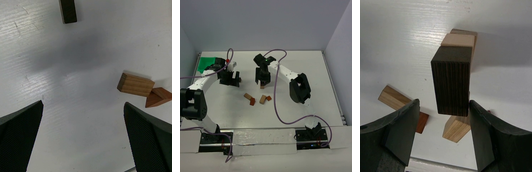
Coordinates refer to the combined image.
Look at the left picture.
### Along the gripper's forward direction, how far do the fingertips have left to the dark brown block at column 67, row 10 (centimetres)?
8.1 centimetres.

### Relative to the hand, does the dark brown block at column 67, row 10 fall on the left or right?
Left.

